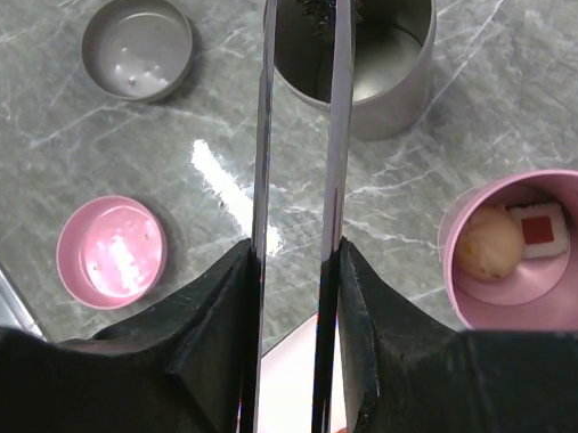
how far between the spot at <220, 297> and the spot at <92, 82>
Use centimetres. Roughly 47.2 cm
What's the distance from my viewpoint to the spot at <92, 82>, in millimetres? Roughly 492 mm
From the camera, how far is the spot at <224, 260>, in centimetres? Roughly 12.6 cm
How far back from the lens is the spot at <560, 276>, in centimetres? Roughly 35.7 cm
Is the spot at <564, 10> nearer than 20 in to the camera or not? Yes
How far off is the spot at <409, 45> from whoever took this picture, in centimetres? Roughly 38.7 cm
